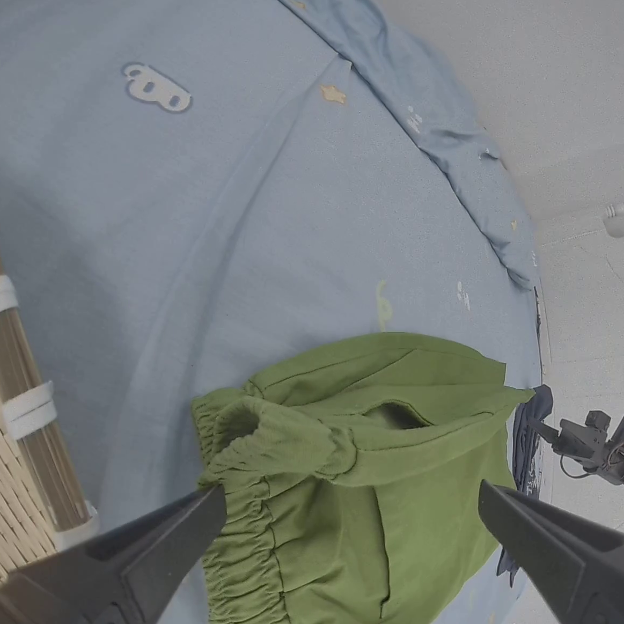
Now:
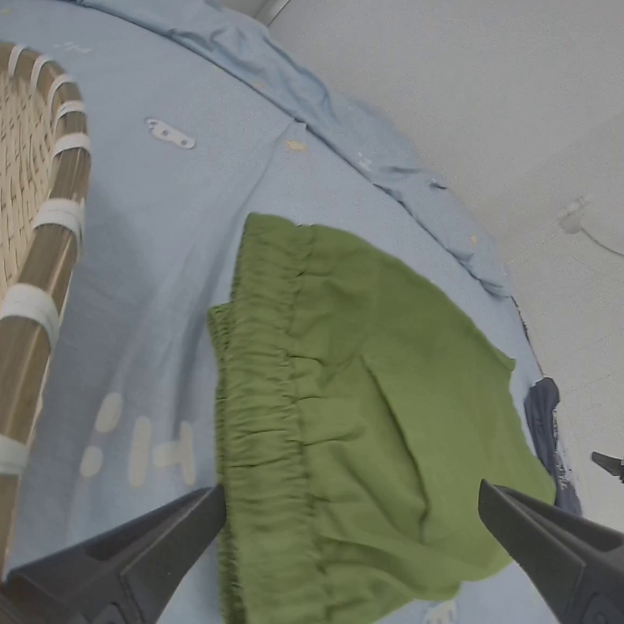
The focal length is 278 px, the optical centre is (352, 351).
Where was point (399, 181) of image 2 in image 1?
[450, 149]
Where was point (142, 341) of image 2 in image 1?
[121, 450]
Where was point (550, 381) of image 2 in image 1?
[546, 388]
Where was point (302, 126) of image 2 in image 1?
[346, 66]
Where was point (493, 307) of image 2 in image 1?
[514, 299]
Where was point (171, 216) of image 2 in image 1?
[144, 243]
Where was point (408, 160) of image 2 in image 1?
[464, 123]
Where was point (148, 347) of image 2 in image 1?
[129, 456]
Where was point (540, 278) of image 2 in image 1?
[567, 272]
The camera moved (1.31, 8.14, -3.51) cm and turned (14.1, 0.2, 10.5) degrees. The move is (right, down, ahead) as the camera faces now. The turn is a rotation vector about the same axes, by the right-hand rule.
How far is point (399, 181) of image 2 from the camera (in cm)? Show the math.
Same point in image 1: (450, 149)
Lens distortion: too large to triangulate
Depth: about 50.4 cm
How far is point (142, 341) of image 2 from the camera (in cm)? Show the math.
Same point in image 1: (121, 450)
Lens distortion: too large to triangulate
Depth: about 10.9 cm
